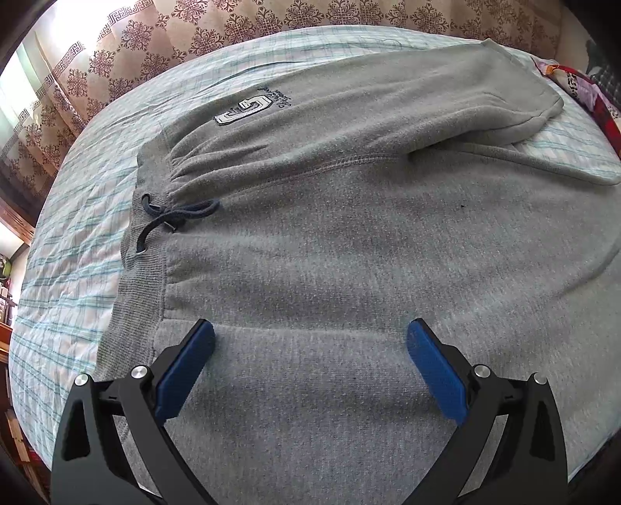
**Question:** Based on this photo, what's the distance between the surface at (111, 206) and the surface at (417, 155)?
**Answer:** 12.3 inches.

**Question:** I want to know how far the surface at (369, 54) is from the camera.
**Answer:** 10.3 inches.

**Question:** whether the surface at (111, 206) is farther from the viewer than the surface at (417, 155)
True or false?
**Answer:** True.

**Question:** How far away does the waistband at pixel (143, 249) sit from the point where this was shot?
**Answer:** 5.7 inches.

